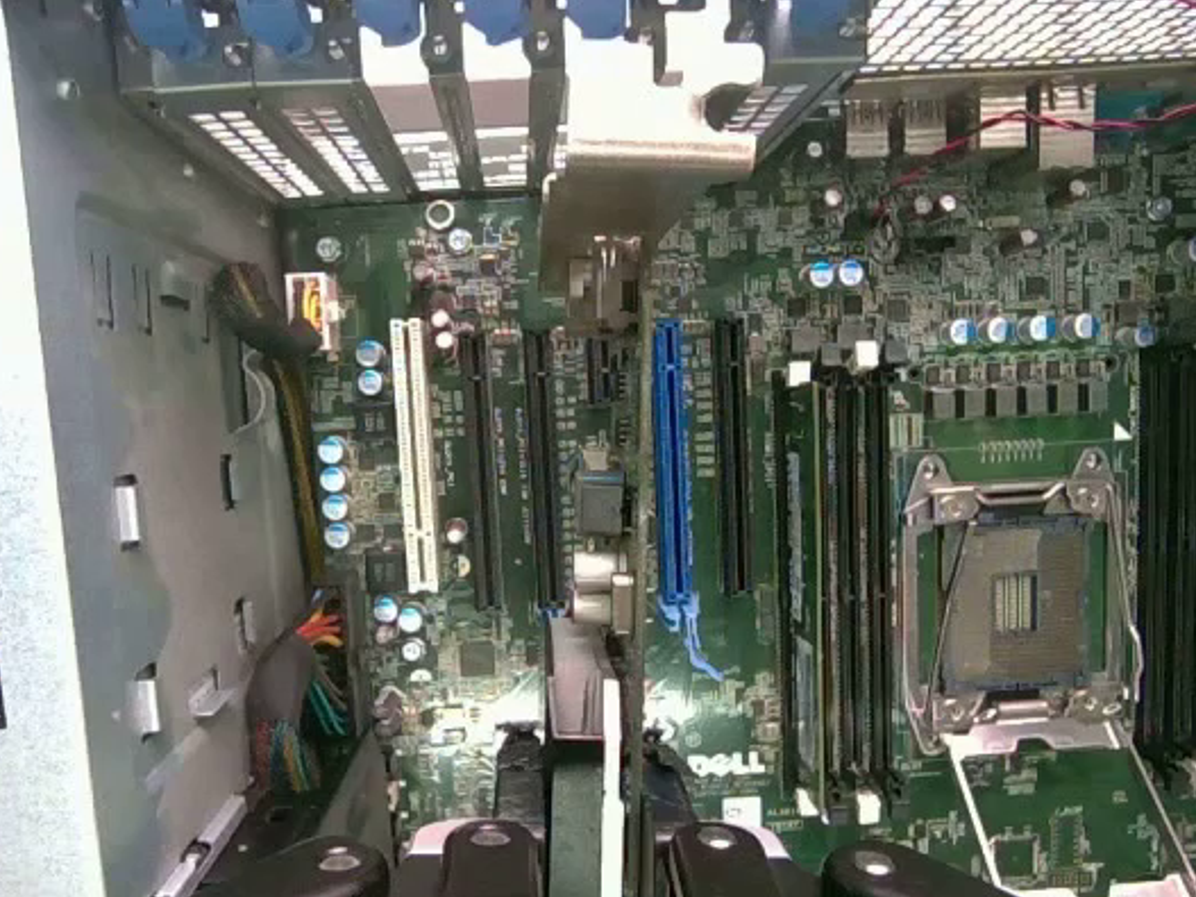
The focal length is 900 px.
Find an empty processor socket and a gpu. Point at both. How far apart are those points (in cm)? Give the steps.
Empty processor socket: pixel (1020, 598), depth ≈ 30.7 cm
Gpu: pixel (607, 768), depth ≈ 12.8 cm
Difference across the image ≈ 15.6 cm
Depth difference = 30.7 − 12.8 = 17.9 cm
Total distance = √(difference across the image² + depth difference²) = √(15.6² + 17.9²) = 23.7 cm
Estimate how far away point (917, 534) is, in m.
0.304
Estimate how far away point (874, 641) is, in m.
0.306
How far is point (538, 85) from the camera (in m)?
0.194
